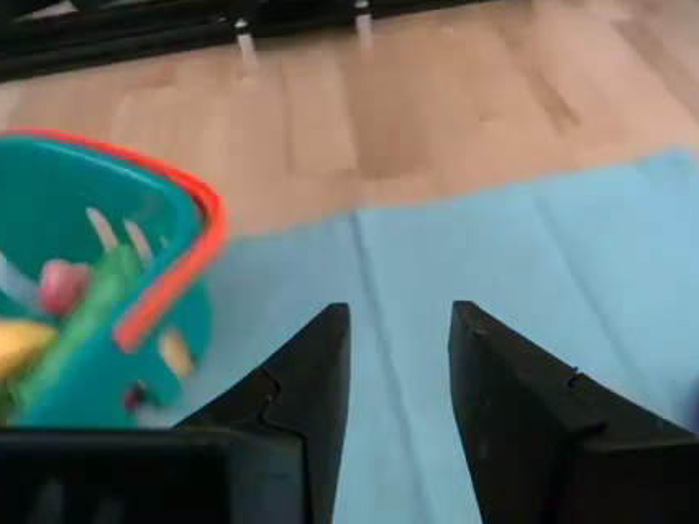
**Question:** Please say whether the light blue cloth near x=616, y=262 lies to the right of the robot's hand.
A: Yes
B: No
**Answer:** A: Yes

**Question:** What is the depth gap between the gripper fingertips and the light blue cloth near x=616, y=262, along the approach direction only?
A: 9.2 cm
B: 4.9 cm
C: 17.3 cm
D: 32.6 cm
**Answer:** C: 17.3 cm

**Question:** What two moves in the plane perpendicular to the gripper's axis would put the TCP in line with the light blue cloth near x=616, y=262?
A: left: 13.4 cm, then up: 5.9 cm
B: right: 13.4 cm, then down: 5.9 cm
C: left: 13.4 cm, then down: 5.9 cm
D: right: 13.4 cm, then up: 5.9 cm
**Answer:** B: right: 13.4 cm, then down: 5.9 cm

